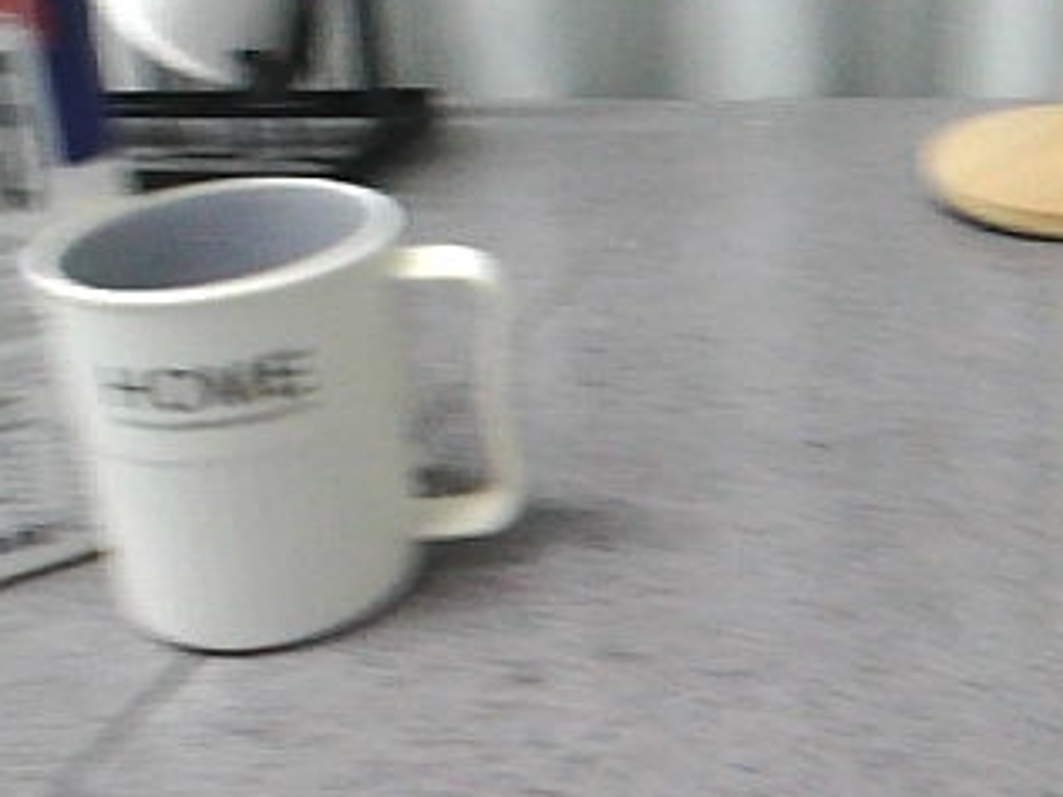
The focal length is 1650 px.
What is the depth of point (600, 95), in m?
0.833
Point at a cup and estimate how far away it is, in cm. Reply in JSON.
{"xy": [223, 314], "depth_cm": 36.1}
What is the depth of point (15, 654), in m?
0.419
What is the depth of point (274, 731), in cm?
38.0
